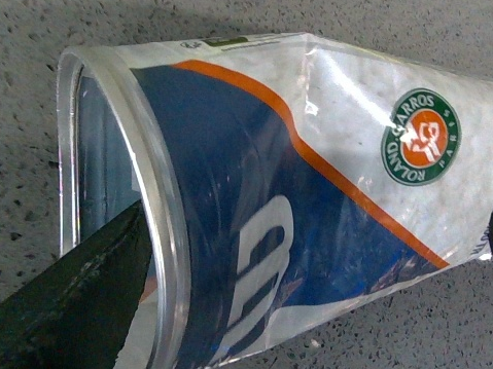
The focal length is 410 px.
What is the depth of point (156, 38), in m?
0.156
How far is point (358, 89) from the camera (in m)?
0.126
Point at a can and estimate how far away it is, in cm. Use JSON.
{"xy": [300, 201], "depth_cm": 11.0}
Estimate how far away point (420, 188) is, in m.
0.137
